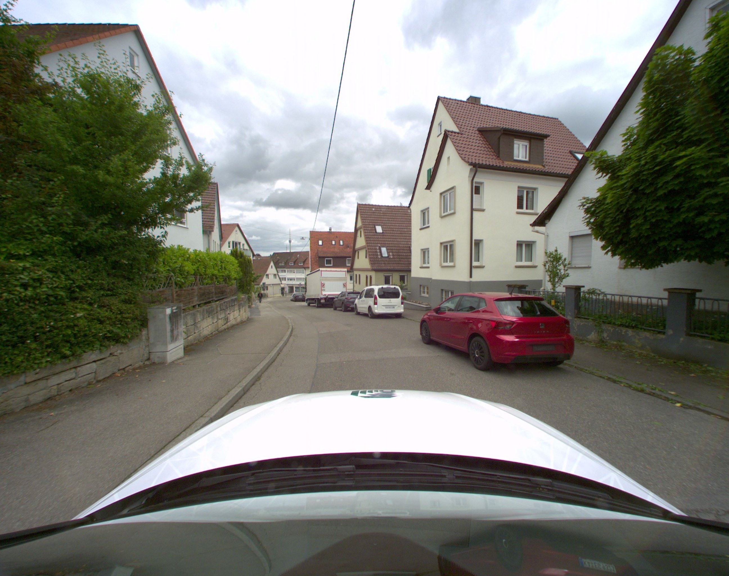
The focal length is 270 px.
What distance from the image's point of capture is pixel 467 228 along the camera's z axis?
13.7 meters

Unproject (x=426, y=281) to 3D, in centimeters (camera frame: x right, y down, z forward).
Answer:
(411, -31, 1968)

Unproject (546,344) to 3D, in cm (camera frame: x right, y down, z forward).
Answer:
(304, 98, 468)

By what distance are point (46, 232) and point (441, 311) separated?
698cm

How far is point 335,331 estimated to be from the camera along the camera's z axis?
34.5 ft

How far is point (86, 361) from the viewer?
152 inches

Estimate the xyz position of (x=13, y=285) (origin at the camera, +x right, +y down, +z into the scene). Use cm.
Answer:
(-395, -1, 303)

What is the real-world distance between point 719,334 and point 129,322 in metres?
10.2

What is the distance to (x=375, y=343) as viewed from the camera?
7.66 metres

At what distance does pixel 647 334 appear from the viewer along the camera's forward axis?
571 cm

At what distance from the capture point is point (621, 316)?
680 cm

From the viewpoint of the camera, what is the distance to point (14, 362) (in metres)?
3.05

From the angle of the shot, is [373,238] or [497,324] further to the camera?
[373,238]

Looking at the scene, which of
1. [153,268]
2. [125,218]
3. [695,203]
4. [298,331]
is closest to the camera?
[695,203]

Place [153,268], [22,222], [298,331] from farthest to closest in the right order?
[298,331] > [153,268] > [22,222]

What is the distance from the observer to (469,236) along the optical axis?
13.7 metres

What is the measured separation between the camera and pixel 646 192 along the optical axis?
4.62 m

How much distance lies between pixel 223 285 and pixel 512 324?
11.0 meters

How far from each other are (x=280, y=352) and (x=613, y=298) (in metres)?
9.53

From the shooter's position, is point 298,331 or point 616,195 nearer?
point 616,195

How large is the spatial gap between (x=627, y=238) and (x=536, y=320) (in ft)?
8.12

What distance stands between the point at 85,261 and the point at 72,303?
73 centimetres

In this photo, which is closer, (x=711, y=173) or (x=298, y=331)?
(x=711, y=173)
